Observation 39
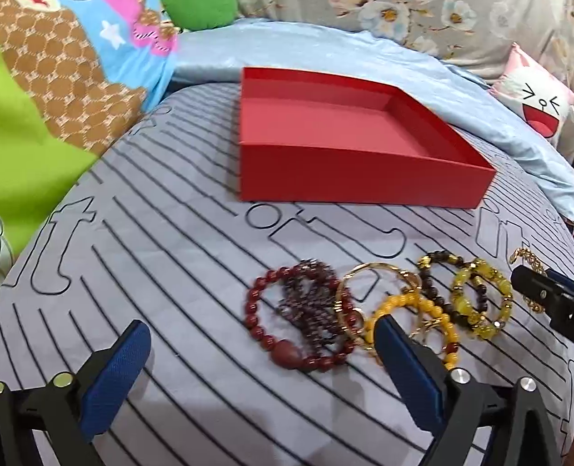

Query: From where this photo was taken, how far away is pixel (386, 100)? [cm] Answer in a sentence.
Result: The z-distance from the camera to pixel (386, 100) is 38.0 centimeters.
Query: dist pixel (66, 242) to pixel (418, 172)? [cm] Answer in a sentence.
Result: Pixel (418, 172) lies at a distance from pixel (66, 242) of about 27.0 centimeters.
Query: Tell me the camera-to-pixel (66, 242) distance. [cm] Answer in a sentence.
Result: From the viewpoint of this photo, pixel (66, 242) is 15.5 centimeters away.
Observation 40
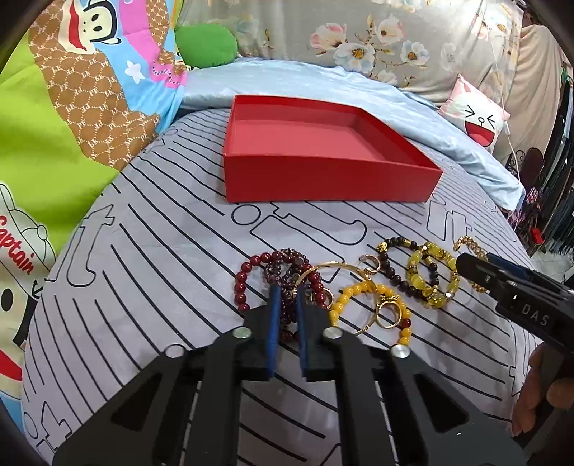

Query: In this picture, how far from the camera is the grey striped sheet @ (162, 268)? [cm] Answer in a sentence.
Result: The z-distance from the camera to the grey striped sheet @ (162, 268) is 14.1 centimeters.
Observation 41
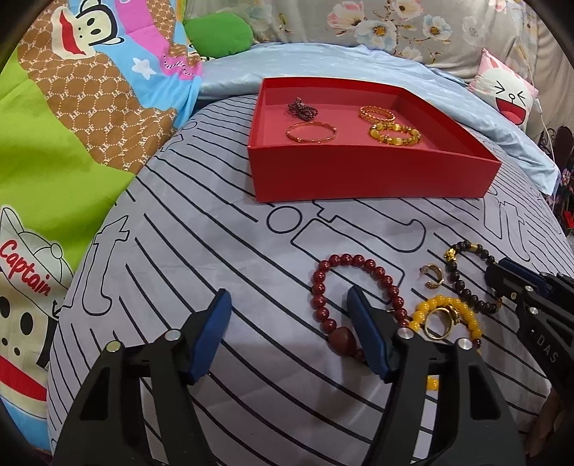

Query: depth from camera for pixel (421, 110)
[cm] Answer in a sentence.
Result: The range from the camera to pixel (421, 110) is 24.7 centimeters.
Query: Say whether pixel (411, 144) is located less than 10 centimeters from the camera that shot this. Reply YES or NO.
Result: NO
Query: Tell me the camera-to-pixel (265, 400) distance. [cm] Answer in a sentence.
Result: From the viewpoint of this photo, pixel (265, 400) is 8.7 centimeters away.
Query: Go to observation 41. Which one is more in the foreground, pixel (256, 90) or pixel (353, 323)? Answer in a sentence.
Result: In the comparison between pixel (256, 90) and pixel (353, 323), the closer to the camera is pixel (353, 323).
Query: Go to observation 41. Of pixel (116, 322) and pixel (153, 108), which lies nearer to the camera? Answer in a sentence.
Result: Comparing pixel (116, 322) and pixel (153, 108), the smaller distance from the camera belongs to pixel (116, 322).
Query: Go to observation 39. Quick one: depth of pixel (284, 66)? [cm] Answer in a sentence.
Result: The z-distance from the camera to pixel (284, 66) is 39.2 centimeters.
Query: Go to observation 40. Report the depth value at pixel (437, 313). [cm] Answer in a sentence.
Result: The z-distance from the camera to pixel (437, 313) is 14.2 centimeters.
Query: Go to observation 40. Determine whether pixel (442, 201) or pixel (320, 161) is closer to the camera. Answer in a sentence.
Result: Checking pixel (442, 201) against pixel (320, 161), the one with less depth is pixel (320, 161).
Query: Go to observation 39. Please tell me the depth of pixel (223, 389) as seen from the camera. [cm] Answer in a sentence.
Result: The distance between the lens and pixel (223, 389) is 11.7 centimeters.
